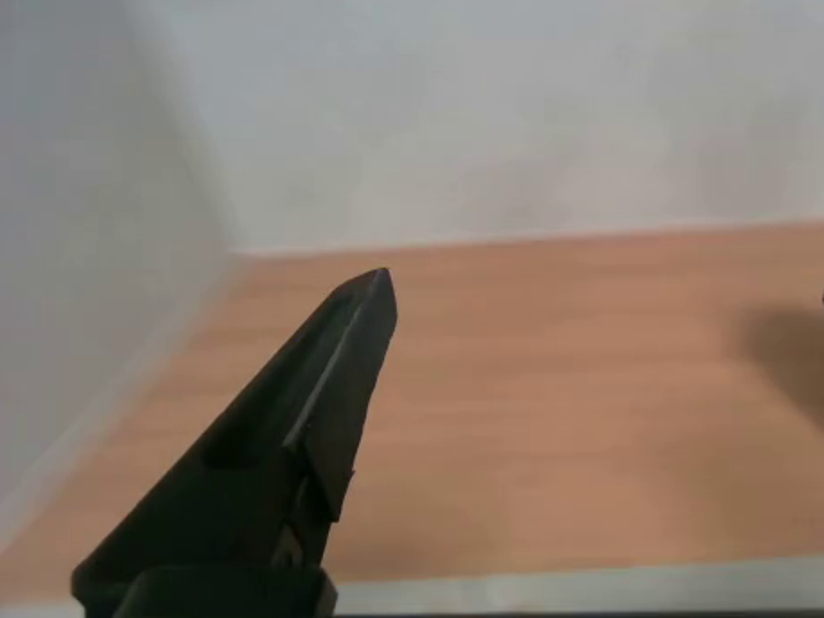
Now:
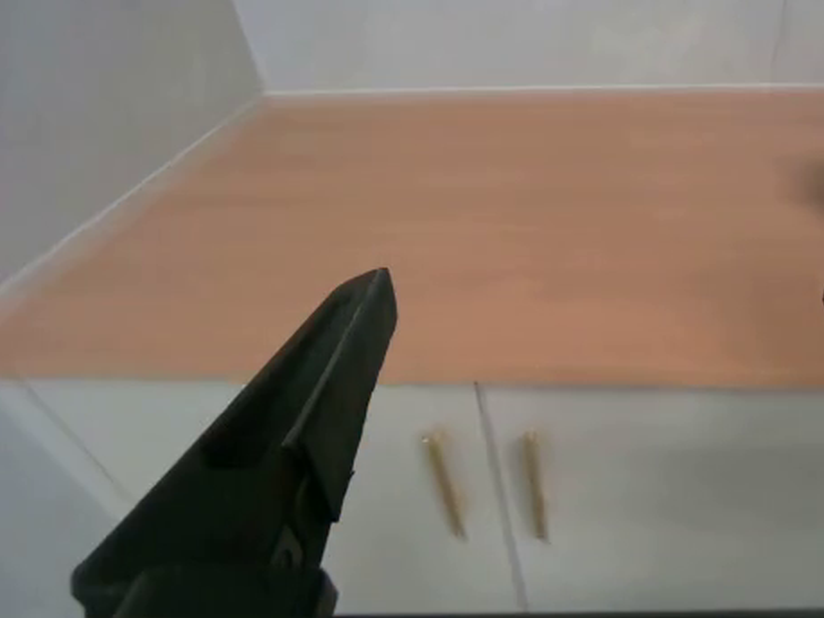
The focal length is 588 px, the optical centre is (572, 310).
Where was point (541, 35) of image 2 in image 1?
[497, 190]
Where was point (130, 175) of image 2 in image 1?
[119, 361]
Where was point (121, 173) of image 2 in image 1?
[111, 362]
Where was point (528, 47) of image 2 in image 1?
[486, 200]
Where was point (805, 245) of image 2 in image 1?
[742, 408]
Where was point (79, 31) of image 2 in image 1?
[76, 244]
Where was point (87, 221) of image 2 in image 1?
[81, 417]
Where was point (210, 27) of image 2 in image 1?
[190, 204]
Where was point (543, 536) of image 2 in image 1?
out of view
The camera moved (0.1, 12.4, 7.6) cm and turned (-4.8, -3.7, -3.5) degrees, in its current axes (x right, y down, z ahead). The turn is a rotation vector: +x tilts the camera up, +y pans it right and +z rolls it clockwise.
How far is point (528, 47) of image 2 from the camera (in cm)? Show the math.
Same point in image 1: (486, 200)
Lens distortion: small
With the camera's turn undone = (486, 200) rotated by (4.8, 3.7, 3.5) degrees = (532, 145)
Parallax in y = 145 − 47 = 98 px
Pixels from centre = 145 − 310 = -165 px
Depth = (focal length × move down − pixels from centre × move ahead) / parallax = (588 × 12.4 − (-165) × 7.6) / 98 = (7291.2 − (-1254)) / 98 = 8545.2 / 98 = 87.2 cm
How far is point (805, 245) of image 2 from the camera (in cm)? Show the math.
Same point in image 1: (742, 408)
Lens distortion: small
With the camera's turn undone = (742, 408) rotated by (4.8, 3.7, 3.5) degrees = (777, 371)
Parallax in y = 371 − 245 = 126 px
Pixels from centre = 371 − 310 = 61 px
Depth = (focal length × move down − pixels from centre × move ahead) / parallax = (588 × 12.4 − 61 × 7.6) / 126 = (7291.2 − 463.6) / 126 = 6827.6 / 126 = 54.2 cm
